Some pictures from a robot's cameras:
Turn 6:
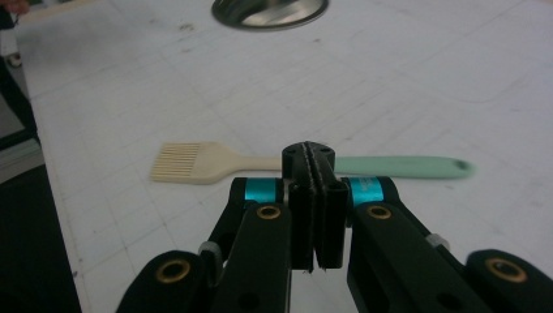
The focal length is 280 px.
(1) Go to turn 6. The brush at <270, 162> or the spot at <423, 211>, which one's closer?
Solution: the spot at <423, 211>
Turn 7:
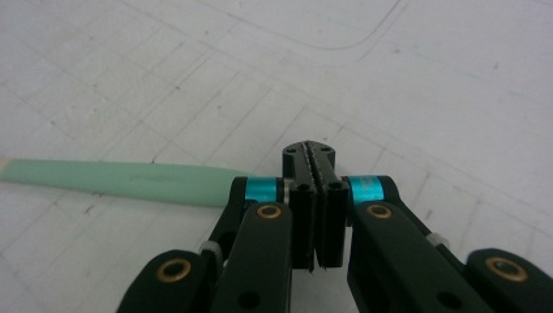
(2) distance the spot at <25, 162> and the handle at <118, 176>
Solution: 0.044 metres
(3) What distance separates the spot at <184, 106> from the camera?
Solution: 0.134 metres
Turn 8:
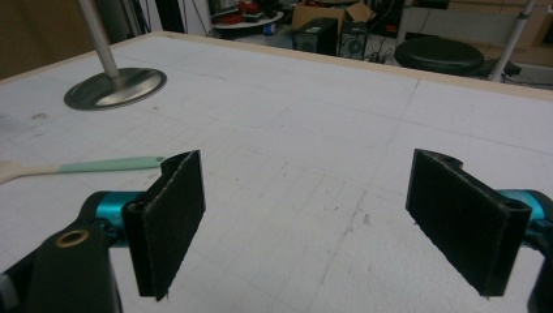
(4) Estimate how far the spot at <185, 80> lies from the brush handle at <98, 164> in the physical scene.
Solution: 0.215 metres
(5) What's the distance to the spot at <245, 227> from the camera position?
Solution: 0.220 metres
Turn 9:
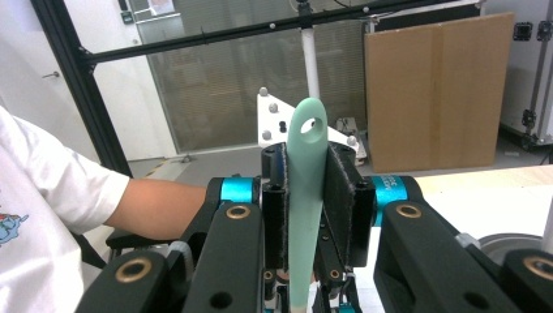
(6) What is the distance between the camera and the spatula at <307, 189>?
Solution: 0.110 metres
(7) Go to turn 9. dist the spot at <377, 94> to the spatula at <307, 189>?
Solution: 1.620 metres
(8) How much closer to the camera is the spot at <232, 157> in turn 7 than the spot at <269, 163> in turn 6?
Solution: 0.071 metres
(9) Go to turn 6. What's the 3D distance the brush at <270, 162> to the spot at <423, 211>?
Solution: 0.097 metres
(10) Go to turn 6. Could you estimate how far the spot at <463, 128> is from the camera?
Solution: 0.201 metres
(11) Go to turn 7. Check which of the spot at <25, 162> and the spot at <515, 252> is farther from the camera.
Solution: the spot at <25, 162>
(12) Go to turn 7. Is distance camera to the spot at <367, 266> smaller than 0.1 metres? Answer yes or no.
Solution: yes
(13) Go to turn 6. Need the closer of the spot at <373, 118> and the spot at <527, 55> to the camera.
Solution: the spot at <373, 118>
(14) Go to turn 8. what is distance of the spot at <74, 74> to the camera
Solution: 0.496 metres
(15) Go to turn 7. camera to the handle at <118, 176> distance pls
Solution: 0.118 metres
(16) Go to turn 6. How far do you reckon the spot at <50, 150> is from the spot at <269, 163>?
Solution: 0.168 metres
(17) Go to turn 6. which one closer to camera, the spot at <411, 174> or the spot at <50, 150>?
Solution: the spot at <411, 174>
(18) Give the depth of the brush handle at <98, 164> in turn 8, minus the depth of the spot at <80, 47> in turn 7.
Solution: 0.130 metres
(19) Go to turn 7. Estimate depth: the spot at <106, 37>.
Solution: 0.158 metres
